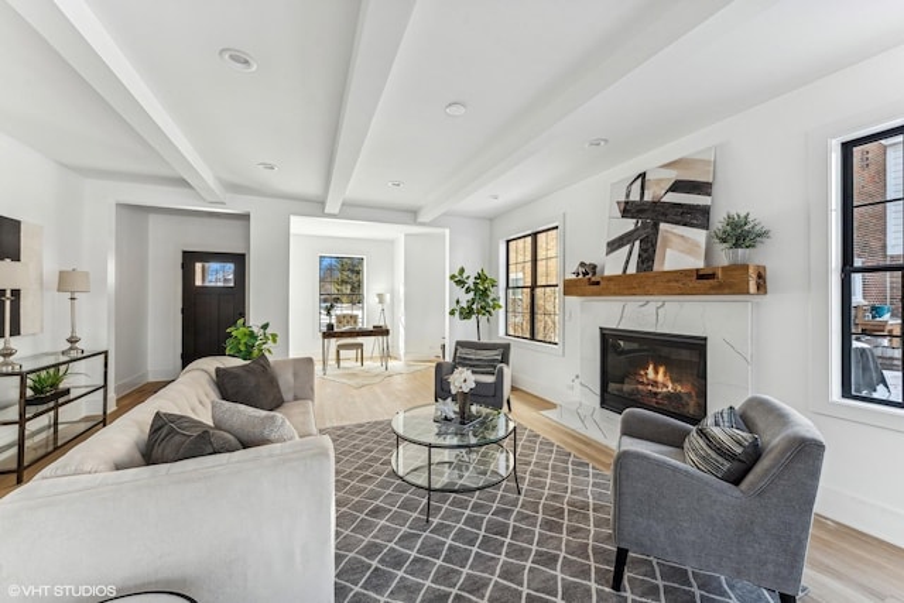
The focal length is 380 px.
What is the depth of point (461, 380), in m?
2.770
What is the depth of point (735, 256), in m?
2.668
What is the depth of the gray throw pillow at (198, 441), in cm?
150.5
